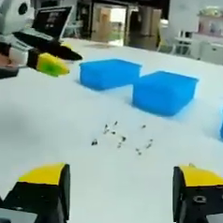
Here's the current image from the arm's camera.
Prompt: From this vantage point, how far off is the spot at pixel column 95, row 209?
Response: ~19.6 centimeters

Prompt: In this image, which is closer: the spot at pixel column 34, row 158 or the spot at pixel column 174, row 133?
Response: the spot at pixel column 34, row 158

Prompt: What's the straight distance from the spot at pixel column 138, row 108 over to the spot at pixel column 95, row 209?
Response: ~28.1 centimeters

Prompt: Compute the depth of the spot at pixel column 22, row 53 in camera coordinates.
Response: ~27.1 centimeters

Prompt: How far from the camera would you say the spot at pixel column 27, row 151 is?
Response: ~27.1 centimeters

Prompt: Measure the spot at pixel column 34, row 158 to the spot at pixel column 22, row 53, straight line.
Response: ~15.8 centimeters

